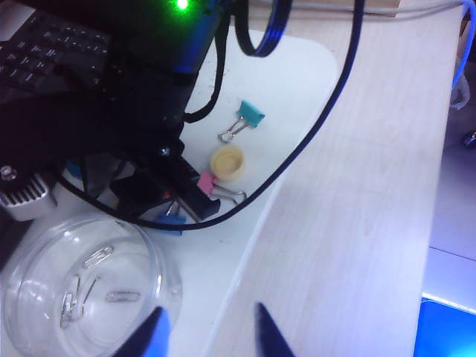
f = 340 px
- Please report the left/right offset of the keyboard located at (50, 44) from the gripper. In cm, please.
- Roughly 22 cm left.
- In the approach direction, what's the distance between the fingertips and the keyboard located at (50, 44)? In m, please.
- About 0.35 m along the axis.
